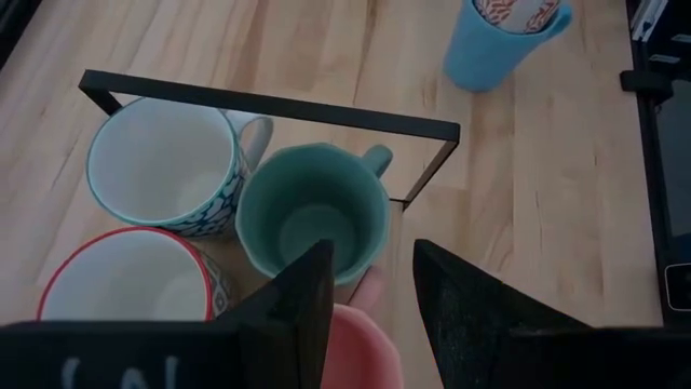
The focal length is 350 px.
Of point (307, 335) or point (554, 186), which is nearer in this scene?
point (307, 335)

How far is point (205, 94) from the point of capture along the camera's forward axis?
0.600 ft

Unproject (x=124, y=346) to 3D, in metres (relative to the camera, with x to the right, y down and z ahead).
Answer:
(-0.022, 0.015, 0.034)

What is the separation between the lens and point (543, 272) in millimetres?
346

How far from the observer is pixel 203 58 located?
400mm

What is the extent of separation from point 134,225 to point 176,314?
0.109 m

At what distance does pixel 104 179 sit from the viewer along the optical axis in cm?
19.7

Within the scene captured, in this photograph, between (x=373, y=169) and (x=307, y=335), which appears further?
(x=373, y=169)

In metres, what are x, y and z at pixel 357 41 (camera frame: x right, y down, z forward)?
(0.012, -0.189, 0.421)

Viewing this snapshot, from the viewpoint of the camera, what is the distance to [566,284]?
34.4 cm

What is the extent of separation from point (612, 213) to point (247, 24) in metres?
0.466

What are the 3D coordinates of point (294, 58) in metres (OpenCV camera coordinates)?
(-0.063, -0.162, 0.408)

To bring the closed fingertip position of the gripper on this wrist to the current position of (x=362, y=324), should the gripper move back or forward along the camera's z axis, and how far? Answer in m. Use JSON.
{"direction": "forward", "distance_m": 0.080}

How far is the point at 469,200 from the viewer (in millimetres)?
365

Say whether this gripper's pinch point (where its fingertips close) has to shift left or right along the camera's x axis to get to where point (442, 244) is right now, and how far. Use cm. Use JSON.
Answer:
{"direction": "right", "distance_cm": 8.4}

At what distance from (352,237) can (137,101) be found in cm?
17.8

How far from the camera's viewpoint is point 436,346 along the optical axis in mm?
89

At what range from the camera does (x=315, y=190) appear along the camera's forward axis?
271 millimetres

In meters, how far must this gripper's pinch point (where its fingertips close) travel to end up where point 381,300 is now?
0.233

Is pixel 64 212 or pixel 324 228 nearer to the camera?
pixel 324 228

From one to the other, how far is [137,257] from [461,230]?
11.11 inches

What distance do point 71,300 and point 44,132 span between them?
10.90 inches

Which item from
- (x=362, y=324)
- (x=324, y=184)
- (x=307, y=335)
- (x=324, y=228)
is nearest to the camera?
(x=307, y=335)

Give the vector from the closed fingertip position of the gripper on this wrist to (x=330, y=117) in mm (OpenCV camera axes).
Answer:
(-19, -61, 72)

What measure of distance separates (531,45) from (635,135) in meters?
0.194

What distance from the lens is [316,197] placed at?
0.927 ft

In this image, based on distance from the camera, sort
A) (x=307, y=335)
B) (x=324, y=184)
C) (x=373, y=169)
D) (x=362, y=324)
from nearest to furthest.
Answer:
(x=307, y=335)
(x=362, y=324)
(x=373, y=169)
(x=324, y=184)
